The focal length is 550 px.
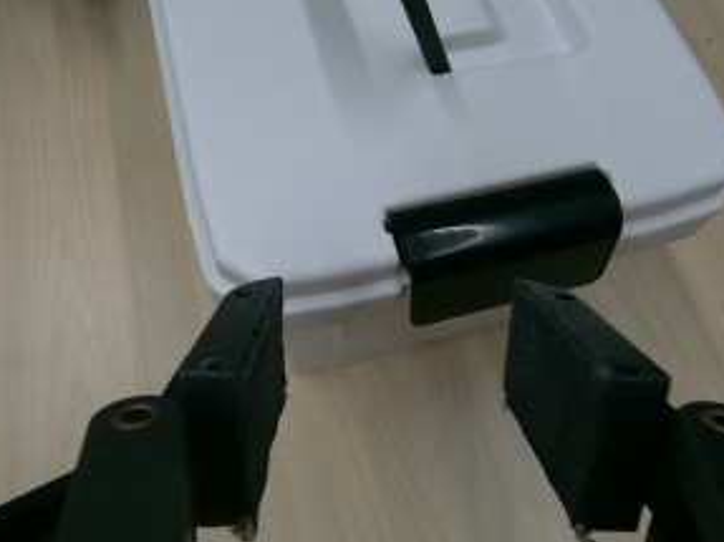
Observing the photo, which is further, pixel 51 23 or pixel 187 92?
pixel 51 23

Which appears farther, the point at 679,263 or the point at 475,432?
the point at 679,263

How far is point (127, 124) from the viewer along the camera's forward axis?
1.111ft

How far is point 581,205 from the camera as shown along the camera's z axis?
0.163 meters

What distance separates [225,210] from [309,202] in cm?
2.4

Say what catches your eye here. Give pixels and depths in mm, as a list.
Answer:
- glossy black latch (505, 240): 159 mm

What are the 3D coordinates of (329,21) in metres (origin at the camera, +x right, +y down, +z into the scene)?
(-0.011, -0.086, 0.188)

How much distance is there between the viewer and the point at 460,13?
195 mm

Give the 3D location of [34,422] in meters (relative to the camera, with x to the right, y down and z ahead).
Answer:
(-0.167, 0.077, 0.270)

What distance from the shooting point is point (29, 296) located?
0.965ft

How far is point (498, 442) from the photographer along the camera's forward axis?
28.2cm

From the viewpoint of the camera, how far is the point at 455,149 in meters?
0.170

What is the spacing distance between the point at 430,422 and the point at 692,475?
22.6cm

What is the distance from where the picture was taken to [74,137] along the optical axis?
0.334 metres

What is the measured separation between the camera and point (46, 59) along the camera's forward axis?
355 millimetres

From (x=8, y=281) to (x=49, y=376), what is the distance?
0.063 m

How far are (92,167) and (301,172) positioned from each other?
0.221 metres

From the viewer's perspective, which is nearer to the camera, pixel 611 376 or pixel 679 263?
pixel 611 376
